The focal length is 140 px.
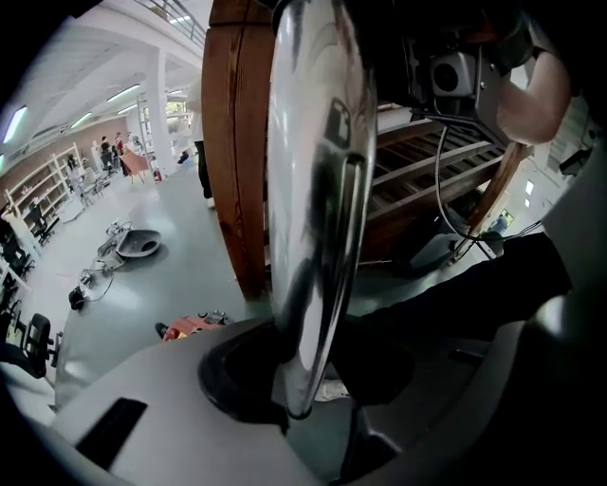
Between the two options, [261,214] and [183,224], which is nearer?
[261,214]

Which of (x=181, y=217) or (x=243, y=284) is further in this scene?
(x=181, y=217)

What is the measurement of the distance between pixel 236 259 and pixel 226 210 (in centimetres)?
24.7

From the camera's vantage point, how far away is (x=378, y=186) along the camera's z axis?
53.1cm

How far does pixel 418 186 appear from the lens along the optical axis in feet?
2.57

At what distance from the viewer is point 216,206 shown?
0.39m

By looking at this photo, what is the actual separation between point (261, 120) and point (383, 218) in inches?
32.13

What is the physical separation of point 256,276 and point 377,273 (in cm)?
106.2

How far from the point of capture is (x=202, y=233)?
1244 millimetres

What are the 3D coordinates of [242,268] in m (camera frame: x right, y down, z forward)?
(-0.285, 0.109, 0.636)

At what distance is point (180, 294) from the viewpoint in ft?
2.60

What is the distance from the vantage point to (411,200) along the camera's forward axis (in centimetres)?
75.0

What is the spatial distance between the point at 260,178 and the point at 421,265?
1.54 metres

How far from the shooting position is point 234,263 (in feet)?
1.96

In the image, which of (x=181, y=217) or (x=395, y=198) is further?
(x=181, y=217)

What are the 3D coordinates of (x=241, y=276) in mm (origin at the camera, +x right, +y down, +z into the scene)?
(-311, 160, 680)

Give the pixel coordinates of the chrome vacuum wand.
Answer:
(313, 170)

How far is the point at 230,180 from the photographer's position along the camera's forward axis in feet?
1.16
